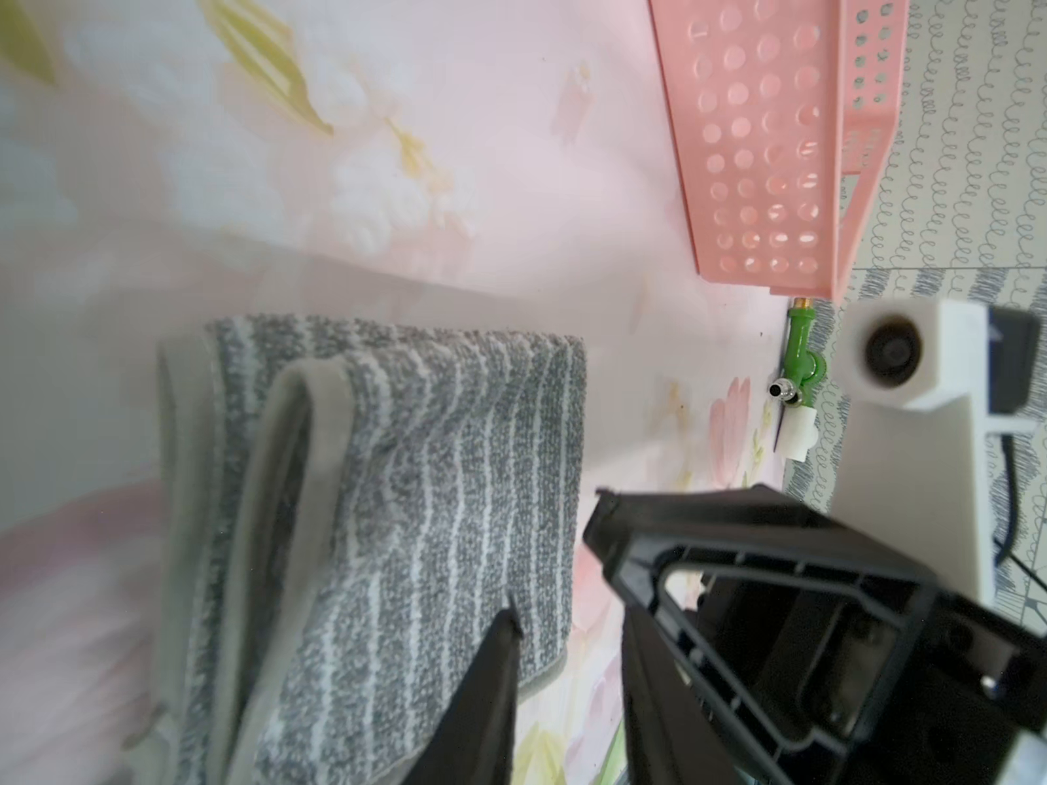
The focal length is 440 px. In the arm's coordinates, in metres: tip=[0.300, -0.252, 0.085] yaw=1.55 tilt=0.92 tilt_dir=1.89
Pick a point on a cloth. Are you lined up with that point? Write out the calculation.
Cloth: pixel (372, 453)
Where the gripper would land if it went straight down: (430, 544)
Offset right in the image ≈ -0.018 m
Offset up in the image ≈ 0.033 m
Image right, in the arm's axes = (cos(yaw), sin(yaw)) = (cos(1.55), sin(1.55)) = (0.021, 1.000)
Image up, in the arm's axes = (-sin(yaw), cos(yaw)) = (-1.000, 0.021)
Move = offset right × image right + offset up × image up = -0.018 × (0.021, 1.000) + 0.033 × (-1.000, 0.021) = (-0.033, -0.017) m
Target = tip + move = (0.300, -0.252) + (-0.033, -0.017) = (0.267, -0.269) m
Distance to move = √((-0.033)² + (-0.017)²) = 0.037 m
Lined up (within 0.02 m)? 0.037 ≥ 0.02, so no
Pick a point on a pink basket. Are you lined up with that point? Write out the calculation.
Pink basket: pixel (782, 74)
Where the gripper would land if it went straight down: (430, 544)
Offset right in the image ≈ 0.168 m
Offset up in the image ≈ 0.156 m
Image right, in the arm's axes = (cos(yaw), sin(yaw)) = (cos(1.55), sin(1.55)) = (0.021, 1.000)
Image up, in the arm's axes = (-sin(yaw), cos(yaw)) = (-1.000, 0.021)
Move = offset right × image right + offset up × image up = 0.168 × (0.021, 1.000) + 0.156 × (-1.000, 0.021) = (-0.152, 0.171) m
Target = tip + move = (0.300, -0.252) + (-0.152, 0.171) = (0.148, -0.081) m
Distance to move = √((-0.152)² + 0.171²) = 0.229 m
Lined up (within 0.02 m)? 0.229 ≥ 0.02, so no
